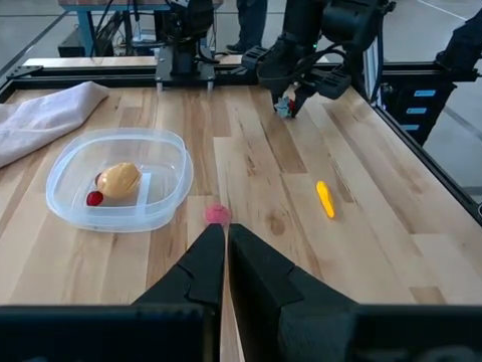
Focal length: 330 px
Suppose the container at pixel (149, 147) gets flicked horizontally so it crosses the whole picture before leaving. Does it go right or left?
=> Right.
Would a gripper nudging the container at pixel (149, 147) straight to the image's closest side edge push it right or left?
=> Left.
